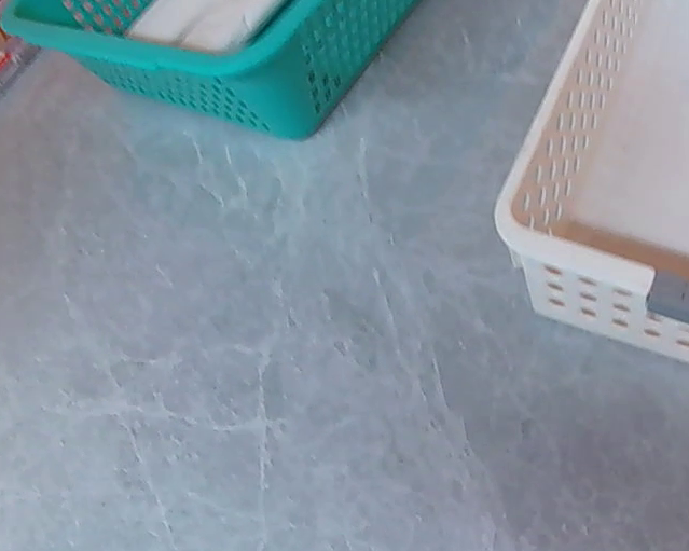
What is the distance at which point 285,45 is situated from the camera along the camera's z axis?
324mm

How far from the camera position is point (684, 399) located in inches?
11.46

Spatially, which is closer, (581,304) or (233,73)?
(581,304)

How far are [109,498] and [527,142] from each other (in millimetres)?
266

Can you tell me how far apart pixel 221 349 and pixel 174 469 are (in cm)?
6.7

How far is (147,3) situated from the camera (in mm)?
521

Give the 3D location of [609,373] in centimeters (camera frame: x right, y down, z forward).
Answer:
(11.8, 4.4, 30.8)

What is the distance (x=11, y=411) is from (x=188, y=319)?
0.423ft

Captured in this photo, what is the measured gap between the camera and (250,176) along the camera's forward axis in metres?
0.43

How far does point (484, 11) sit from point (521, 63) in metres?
0.06

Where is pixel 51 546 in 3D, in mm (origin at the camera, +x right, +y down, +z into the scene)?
(-159, 142, 343)

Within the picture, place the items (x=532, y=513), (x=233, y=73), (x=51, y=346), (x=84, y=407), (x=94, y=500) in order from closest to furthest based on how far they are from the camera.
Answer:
(x=532, y=513) → (x=233, y=73) → (x=94, y=500) → (x=84, y=407) → (x=51, y=346)

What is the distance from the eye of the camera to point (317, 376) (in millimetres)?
349

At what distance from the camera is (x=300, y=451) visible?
1.089ft

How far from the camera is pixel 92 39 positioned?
0.38m

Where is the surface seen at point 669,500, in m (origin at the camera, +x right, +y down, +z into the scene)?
(0.135, 0.094, 0.271)

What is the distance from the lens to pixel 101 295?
41.6cm

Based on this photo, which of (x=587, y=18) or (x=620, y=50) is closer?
(x=587, y=18)

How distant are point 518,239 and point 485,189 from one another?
0.398 feet

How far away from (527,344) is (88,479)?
0.23 m

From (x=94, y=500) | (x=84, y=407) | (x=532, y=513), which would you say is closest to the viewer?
(x=532, y=513)

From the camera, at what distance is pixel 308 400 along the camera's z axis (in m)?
0.34
